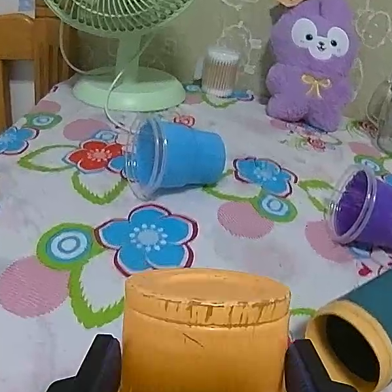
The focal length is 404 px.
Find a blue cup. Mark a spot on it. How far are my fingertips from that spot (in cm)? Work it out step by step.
Where the fingertips would meet: at (199, 344), depth ≈ 13.1 cm
Blue cup: at (180, 167), depth ≈ 36.0 cm
Ahead = object depth - fingertip depth = 36.0 - 13.1 = 22.9 cm
Right of the fingertips ≈ -1.7 cm
Down from the fingertips ≈ -10.1 cm
Total distance = √(ahead² + right² + down²) = √(22.9² + (-1.7)² + (-10.1)²) = 25.1 cm
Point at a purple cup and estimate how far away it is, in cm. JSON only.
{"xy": [380, 219], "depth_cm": 33.1}
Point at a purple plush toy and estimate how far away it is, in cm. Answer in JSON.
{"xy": [314, 56], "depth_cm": 53.6}
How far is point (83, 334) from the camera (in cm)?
25.2
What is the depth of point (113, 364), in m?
0.11
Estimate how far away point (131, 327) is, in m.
0.11
